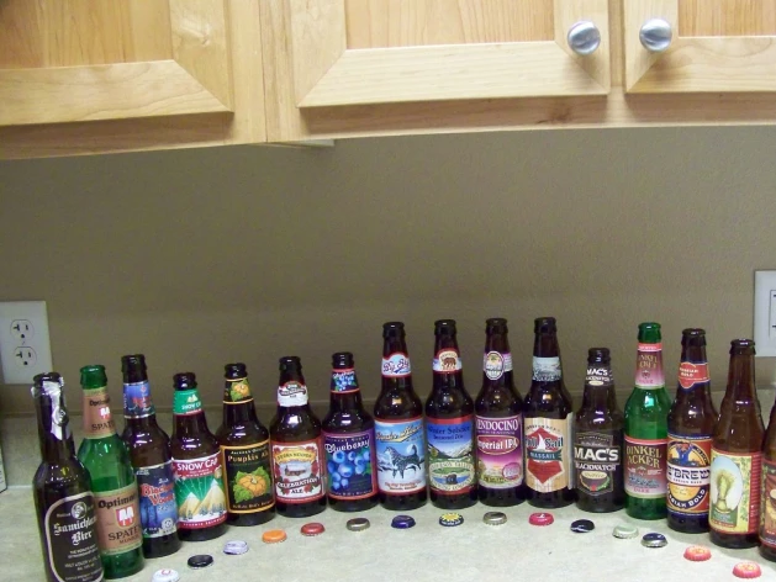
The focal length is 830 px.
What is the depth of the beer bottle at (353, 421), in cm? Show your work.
Opposite edges: (340, 352), (355, 511)
Real span ~ 23.1 cm
Apparent span = sqrt((355 - 340)**2 + (511 - 352)**2) = 160 px
Depth = focal length * real span / apparent span = 830 * 23.1 / 160 = 119.8 cm
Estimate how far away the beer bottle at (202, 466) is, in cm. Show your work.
Opposite edges: (189, 372), (204, 541)
Real span ~ 23.3 cm
Apparent span = sqrt((204 - 189)**2 + (541 - 372)**2) = 170 px
Depth = focal length * real span / apparent span = 830 * 23.3 / 170 = 113.8 cm
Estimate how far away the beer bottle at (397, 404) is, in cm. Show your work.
Opposite edges: (394, 321), (404, 510)
Real span ~ 27.1 cm
Apparent span = sqrt((404 - 394)**2 + (510 - 321)**2) = 189 px
Depth = focal length * real span / apparent span = 830 * 27.1 / 189 = 119.0 cm
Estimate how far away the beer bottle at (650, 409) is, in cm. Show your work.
Opposite edges: (651, 321), (643, 520)
Real span ~ 27.3 cm
Apparent span = sqrt((651 - 643)**2 + (520 - 321)**2) = 199 px
Depth = focal length * real span / apparent span = 830 * 27.3 / 199 = 113.9 cm
